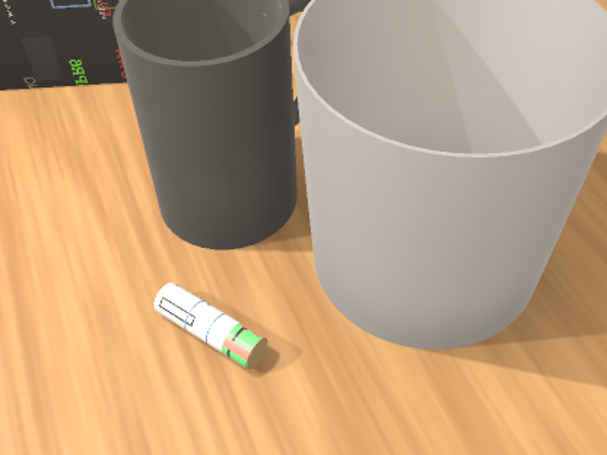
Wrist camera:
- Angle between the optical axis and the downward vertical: 40 degrees
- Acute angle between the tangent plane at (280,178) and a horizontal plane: 90 degrees
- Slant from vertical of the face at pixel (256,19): 0 degrees
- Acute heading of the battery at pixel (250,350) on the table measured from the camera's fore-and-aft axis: 54 degrees
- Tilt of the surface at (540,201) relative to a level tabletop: 87 degrees
